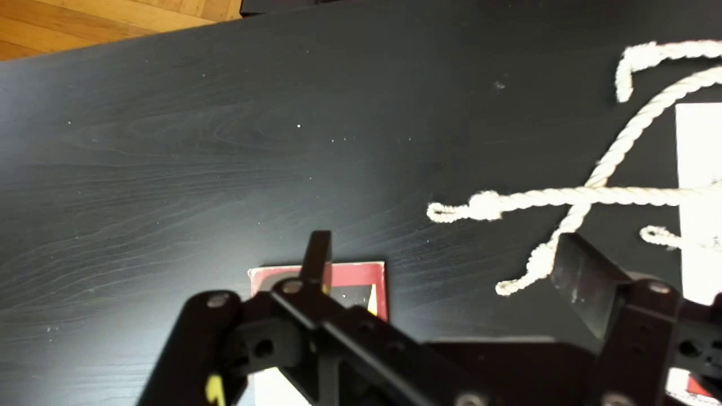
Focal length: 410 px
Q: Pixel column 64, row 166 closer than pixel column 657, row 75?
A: no
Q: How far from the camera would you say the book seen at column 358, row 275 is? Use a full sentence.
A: In camera coordinates, the book seen at column 358, row 275 has a depth of 13.1 inches.
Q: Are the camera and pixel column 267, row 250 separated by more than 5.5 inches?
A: yes
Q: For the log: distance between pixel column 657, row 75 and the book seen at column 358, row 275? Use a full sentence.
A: The Euclidean distance from pixel column 657, row 75 to the book seen at column 358, row 275 measures 10.9 inches.
